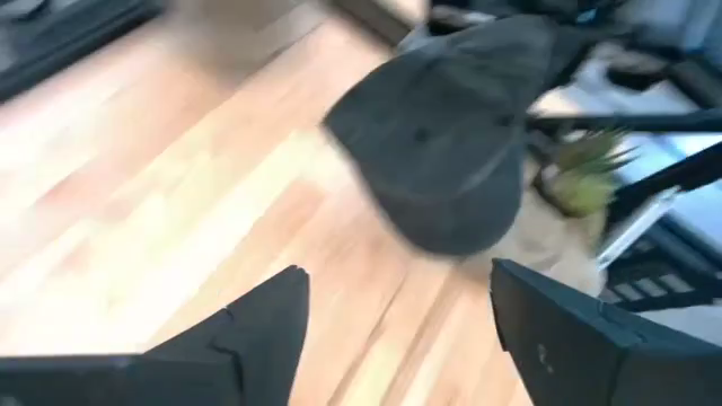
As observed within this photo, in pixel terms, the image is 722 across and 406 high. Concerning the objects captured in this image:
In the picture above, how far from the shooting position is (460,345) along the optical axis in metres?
0.452

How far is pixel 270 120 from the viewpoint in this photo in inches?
19.70

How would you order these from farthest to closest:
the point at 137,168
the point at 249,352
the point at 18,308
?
the point at 137,168
the point at 18,308
the point at 249,352

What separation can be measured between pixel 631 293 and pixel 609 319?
805 mm

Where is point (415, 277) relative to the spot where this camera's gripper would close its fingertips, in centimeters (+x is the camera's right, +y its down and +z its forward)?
(5.6, 7.2, 36.0)

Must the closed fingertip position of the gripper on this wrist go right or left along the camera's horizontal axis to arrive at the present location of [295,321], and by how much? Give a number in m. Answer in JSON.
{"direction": "left", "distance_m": 0.027}

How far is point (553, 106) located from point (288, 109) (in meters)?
0.478

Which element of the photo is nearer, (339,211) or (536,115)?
(339,211)

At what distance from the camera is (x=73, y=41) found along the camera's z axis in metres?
0.445

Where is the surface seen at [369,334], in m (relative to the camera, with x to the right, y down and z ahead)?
(0.006, 0.149, 0.427)

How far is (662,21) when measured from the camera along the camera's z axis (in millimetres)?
235

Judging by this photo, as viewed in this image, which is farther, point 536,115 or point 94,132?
point 536,115

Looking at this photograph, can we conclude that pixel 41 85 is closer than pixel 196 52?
Yes

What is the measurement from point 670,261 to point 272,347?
0.763m

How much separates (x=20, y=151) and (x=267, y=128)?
26.9 centimetres

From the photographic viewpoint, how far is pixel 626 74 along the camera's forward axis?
0.903 ft

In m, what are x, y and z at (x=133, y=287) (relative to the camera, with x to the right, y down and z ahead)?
(-0.240, 0.084, 0.378)

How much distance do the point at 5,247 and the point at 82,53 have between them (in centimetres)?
25.2

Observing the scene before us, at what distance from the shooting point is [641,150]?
50.8 cm

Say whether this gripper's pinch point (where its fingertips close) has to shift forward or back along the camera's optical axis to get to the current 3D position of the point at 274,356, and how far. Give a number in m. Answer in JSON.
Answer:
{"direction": "back", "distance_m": 0.033}

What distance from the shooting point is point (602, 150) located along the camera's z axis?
50.2 cm

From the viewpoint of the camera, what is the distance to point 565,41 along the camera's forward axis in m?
0.244

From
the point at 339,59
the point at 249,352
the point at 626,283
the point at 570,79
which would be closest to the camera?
the point at 249,352

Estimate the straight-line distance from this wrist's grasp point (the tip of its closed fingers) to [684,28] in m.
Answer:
0.268

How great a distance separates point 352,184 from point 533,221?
25.1 cm

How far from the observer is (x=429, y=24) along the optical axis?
0.302 metres

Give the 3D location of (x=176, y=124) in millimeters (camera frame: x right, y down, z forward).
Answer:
(-237, -104, 460)
